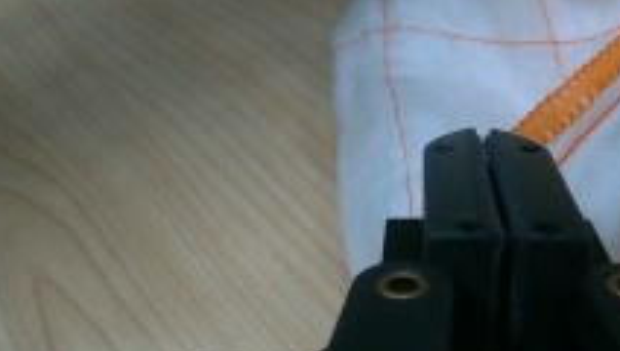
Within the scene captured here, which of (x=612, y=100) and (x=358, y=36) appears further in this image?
(x=358, y=36)

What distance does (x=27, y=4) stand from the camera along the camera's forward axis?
0.254m

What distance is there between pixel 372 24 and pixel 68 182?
3.87 inches

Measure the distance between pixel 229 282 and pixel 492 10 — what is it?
105 mm

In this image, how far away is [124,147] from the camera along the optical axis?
197mm

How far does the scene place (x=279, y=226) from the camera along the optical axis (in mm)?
166

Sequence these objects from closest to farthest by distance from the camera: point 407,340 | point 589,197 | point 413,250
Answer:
point 407,340
point 413,250
point 589,197

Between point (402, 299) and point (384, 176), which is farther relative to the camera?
point (384, 176)

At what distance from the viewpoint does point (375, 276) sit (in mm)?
74

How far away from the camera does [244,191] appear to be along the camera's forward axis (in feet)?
0.577

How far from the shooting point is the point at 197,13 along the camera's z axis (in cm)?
22.6

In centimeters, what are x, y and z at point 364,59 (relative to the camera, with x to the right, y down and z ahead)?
(1.6, -3.3, 18.2)

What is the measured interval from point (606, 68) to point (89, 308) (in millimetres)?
144

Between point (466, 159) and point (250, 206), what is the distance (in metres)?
0.086

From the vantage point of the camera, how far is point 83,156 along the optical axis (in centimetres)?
19.9

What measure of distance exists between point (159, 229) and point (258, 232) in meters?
0.028

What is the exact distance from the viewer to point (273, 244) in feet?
0.537

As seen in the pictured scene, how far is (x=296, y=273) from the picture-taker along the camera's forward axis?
0.157m

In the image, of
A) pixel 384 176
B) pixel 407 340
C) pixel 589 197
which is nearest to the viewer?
pixel 407 340

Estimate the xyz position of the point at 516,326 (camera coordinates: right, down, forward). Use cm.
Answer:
(2.5, 1.9, 7.5)

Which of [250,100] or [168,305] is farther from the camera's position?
[250,100]

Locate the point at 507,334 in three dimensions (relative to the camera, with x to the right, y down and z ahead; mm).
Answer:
(25, 20, 77)
